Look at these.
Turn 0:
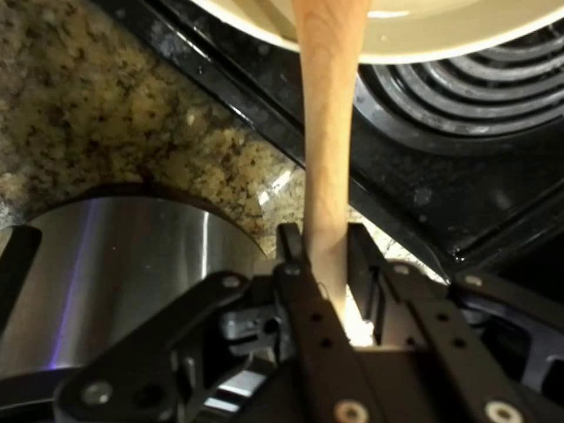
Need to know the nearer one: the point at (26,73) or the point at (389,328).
the point at (389,328)

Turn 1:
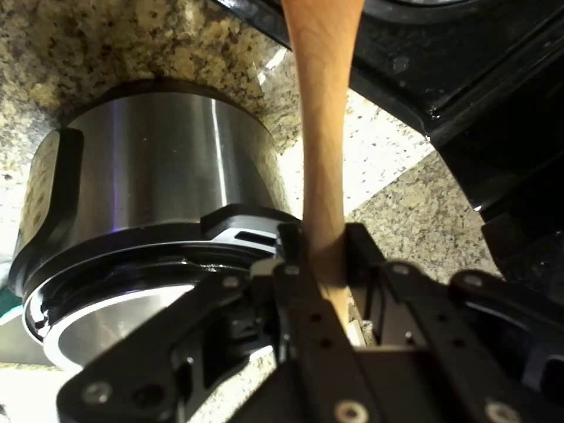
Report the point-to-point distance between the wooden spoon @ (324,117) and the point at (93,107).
269 mm

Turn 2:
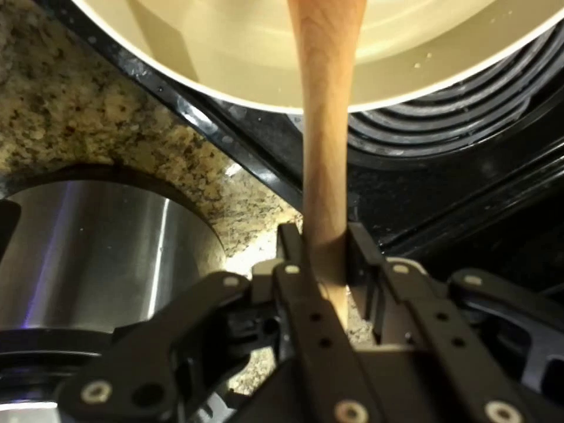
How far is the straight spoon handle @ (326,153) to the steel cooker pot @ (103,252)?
210 mm

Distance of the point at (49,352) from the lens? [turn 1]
322 mm

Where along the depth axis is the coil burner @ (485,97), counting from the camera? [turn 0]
267 mm

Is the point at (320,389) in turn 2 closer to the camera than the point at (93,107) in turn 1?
yes

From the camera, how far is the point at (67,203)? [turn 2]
321 mm

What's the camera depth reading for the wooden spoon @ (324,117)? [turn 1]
153 mm

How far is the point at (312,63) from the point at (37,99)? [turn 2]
273 mm

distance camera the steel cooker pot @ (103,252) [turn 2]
301 mm

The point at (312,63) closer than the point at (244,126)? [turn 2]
yes

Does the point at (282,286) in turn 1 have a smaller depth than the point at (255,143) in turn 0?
yes

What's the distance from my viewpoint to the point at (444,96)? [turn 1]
408 mm

